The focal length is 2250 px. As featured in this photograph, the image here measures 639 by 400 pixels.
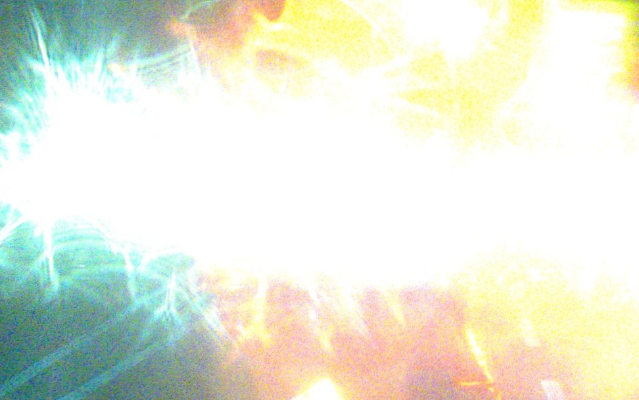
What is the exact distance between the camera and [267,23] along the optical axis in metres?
47.2

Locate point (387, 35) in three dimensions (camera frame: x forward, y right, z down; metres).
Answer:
(47.31, 1.43, -3.43)

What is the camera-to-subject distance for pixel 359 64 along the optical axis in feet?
155

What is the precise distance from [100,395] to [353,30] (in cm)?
3358

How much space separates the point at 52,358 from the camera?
1648cm

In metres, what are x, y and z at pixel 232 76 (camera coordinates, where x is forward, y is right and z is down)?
(47.30, -1.82, -2.56)

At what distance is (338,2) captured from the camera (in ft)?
155

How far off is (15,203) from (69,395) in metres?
35.8

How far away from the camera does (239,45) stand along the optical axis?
4731cm

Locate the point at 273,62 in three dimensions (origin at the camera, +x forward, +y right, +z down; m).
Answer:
(47.32, -0.97, -2.85)

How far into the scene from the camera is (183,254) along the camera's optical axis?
129 ft

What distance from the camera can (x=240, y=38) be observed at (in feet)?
128

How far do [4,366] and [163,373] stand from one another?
3.69 ft

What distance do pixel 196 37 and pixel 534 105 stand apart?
27.8 meters

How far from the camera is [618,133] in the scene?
2874 inches

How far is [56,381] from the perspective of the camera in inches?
599
